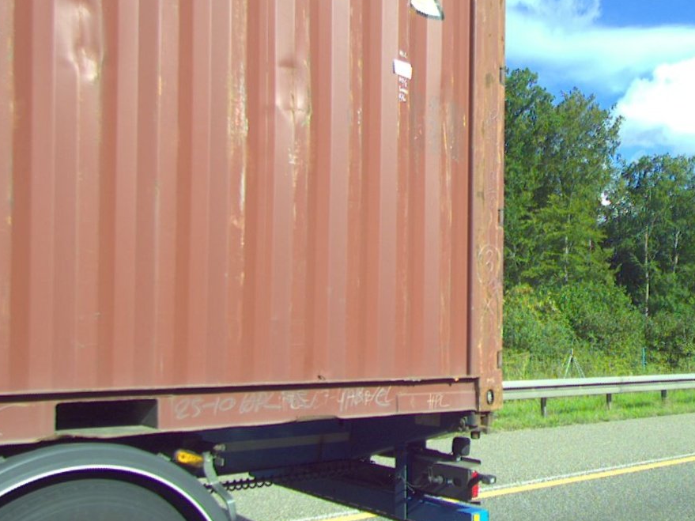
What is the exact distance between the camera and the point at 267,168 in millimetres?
3166

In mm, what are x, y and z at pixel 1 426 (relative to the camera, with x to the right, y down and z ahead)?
(-1097, 513, 2558)

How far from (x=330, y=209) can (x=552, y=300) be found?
1060 inches

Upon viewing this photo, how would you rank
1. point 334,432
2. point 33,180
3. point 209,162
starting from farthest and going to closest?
point 334,432 > point 209,162 > point 33,180

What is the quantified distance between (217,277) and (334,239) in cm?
58

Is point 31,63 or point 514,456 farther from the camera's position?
point 514,456

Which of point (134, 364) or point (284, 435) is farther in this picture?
point (284, 435)

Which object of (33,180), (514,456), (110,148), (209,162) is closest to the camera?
(33,180)

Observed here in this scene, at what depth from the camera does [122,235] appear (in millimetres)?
2869

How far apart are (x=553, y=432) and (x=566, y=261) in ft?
192

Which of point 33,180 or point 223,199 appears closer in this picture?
point 33,180

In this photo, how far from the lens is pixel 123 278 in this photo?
2905 millimetres

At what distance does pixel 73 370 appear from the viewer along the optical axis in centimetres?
273

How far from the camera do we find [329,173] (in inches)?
132

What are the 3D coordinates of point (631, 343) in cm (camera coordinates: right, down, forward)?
(1037, 290, 2781)

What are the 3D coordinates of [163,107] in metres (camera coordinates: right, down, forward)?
(-0.66, -0.52, 2.95)

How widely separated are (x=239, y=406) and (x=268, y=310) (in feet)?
1.26

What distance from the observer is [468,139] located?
389 cm

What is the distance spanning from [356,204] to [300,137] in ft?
1.20

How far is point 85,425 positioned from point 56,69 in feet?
4.49

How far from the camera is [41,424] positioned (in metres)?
2.76

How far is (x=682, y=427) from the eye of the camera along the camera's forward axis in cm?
1230

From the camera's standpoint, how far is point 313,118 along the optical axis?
3313mm
